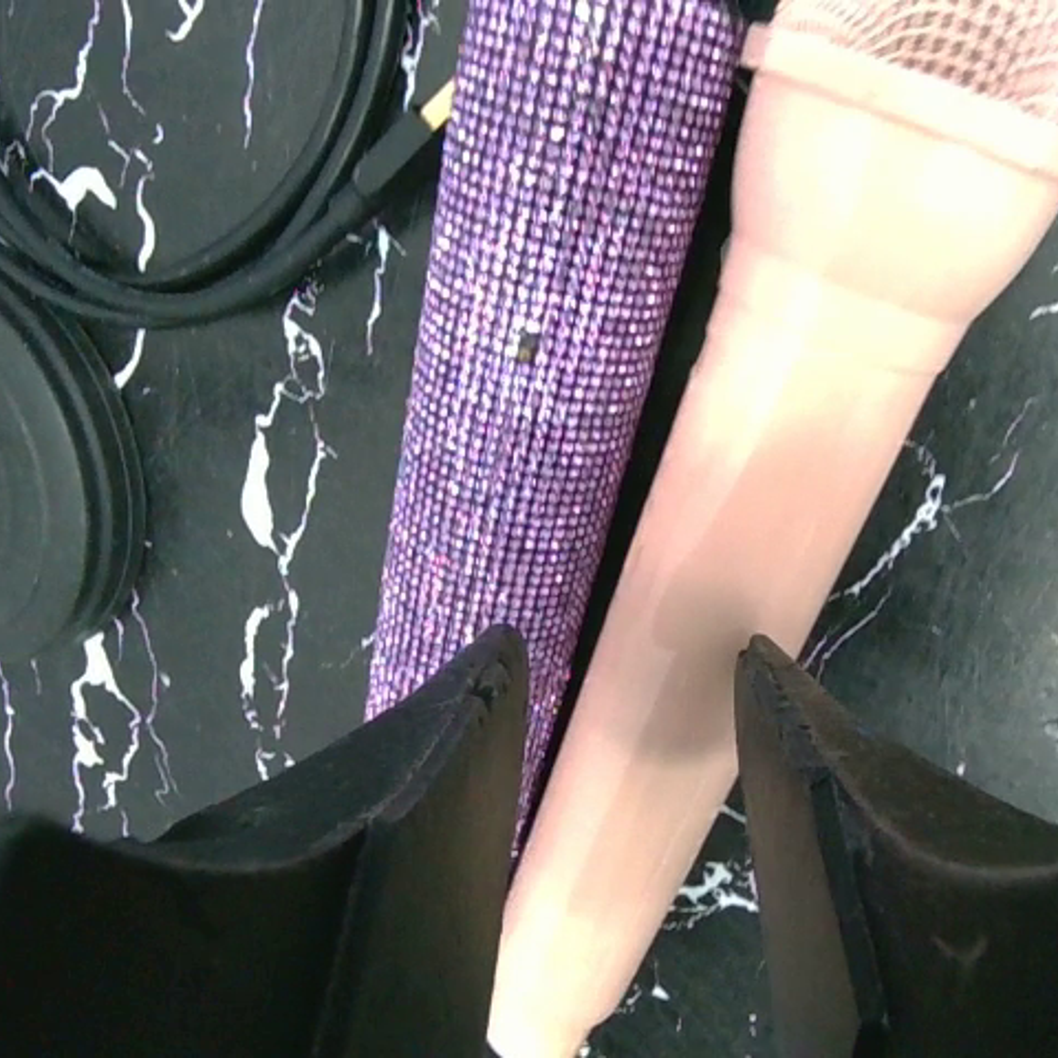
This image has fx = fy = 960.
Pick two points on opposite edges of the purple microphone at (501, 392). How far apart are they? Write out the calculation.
True size ≈ 3.7 cm
Opposite edges: (413, 375), (638, 420)
Size in the image = √((638 - 413)² + (420 - 375)²) = 229 px
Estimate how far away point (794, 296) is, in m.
0.128
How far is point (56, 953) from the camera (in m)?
0.035
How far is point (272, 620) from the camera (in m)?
0.229
